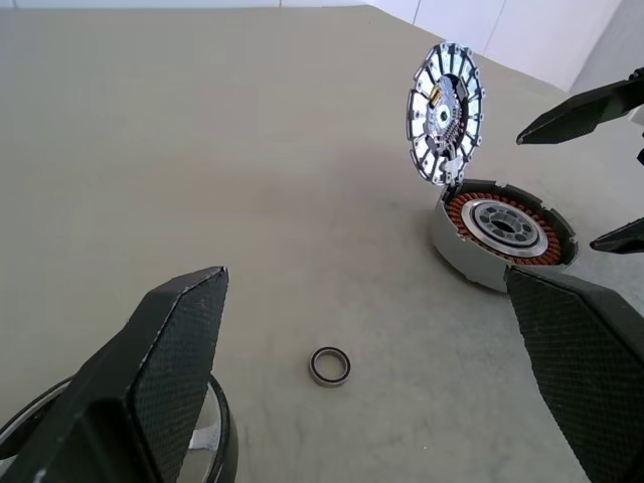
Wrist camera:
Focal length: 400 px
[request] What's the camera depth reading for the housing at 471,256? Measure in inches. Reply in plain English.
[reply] The camera is 9.3 in from the housing at 471,256.
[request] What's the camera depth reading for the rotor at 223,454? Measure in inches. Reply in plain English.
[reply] The camera is 5.3 in from the rotor at 223,454.
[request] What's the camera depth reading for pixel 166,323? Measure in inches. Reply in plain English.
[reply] The camera is 2.7 in from pixel 166,323.
